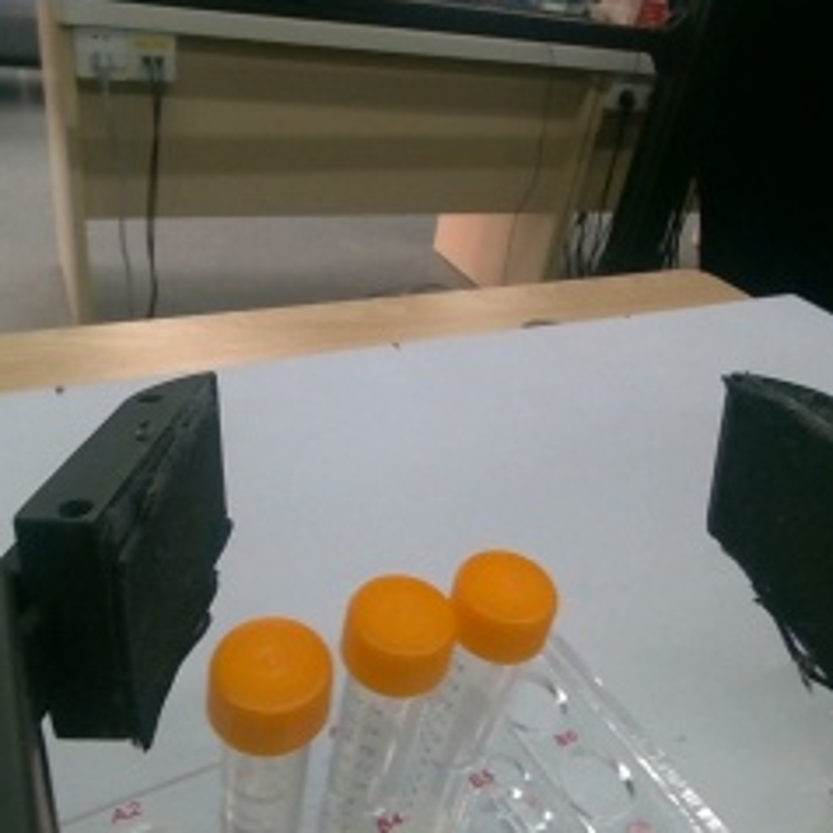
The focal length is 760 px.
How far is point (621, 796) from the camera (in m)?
0.171
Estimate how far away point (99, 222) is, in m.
1.578
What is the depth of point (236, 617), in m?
0.286
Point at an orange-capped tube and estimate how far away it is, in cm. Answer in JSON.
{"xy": [271, 673], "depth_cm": 12.5}
